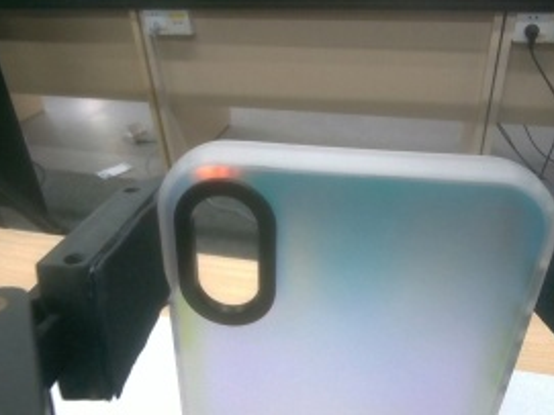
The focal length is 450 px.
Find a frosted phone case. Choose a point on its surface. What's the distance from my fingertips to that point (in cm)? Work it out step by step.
Where the fingertips would meet: at (337, 196), depth ≈ 11.2 cm
Frosted phone case: at (379, 328), depth ≈ 8.5 cm
Forward = object depth − fingertip depth = 8.5 − 11.2 = -2.7 cm
Right of the fingertips ≈ 0.6 cm
Down from the fingertips ≈ 2.4 cm
Total distance = √(forward² + right² + down²) = √((-2.7)² + 0.6² + 2.4²) = 3.7 cm
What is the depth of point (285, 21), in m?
1.45
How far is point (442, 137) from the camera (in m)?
2.08
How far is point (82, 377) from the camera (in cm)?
7.3
